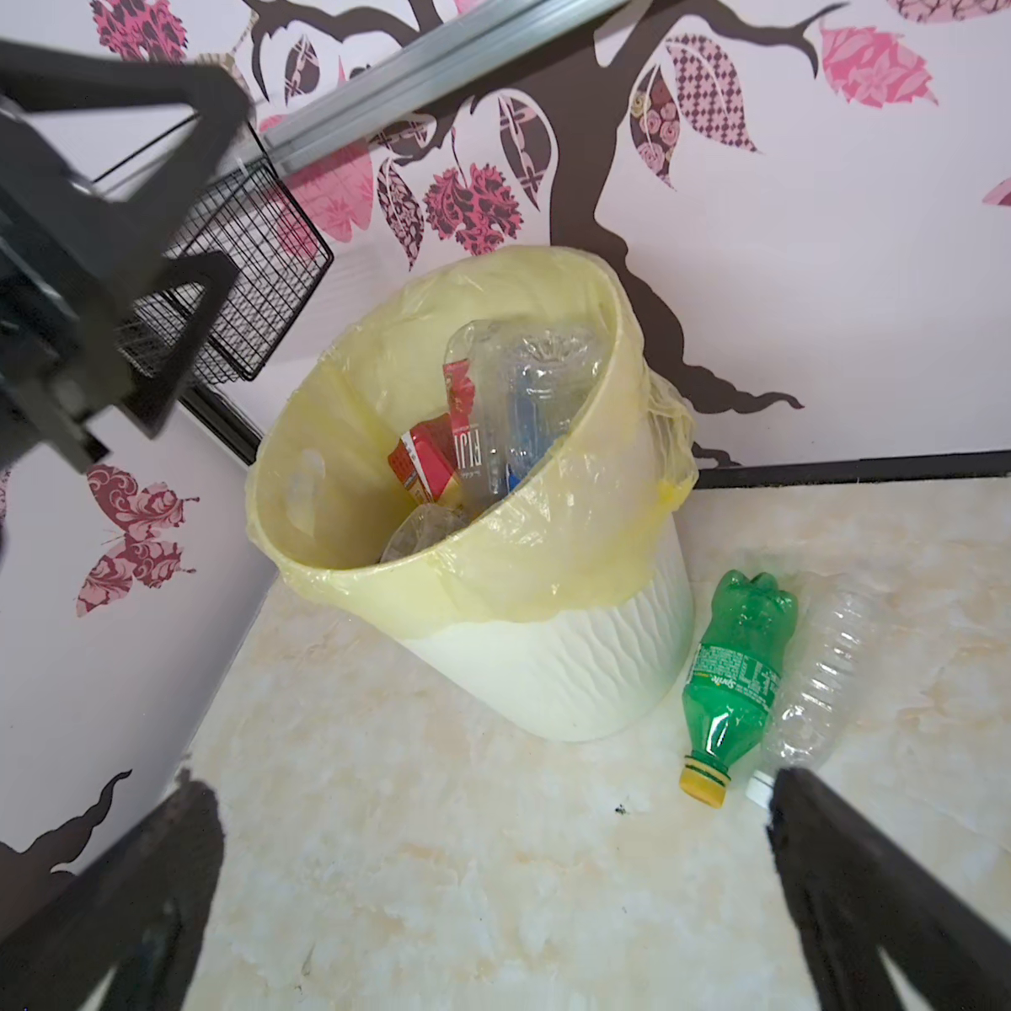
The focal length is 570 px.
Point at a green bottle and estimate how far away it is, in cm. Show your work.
Location: (733, 682)
Opposite edges: (697, 799), (767, 573)
Size in the image = √((767 − 697)² + (799 − 573)²) = 237 px
Actual size ≈ 16.3 cm
Distance from the camera = focal length × actual size ÷ size in the image = 570 × 16.3 ÷ 237 = 39.2 cm
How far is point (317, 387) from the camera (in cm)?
44.4
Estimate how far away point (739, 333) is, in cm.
50.1
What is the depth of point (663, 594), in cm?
40.9
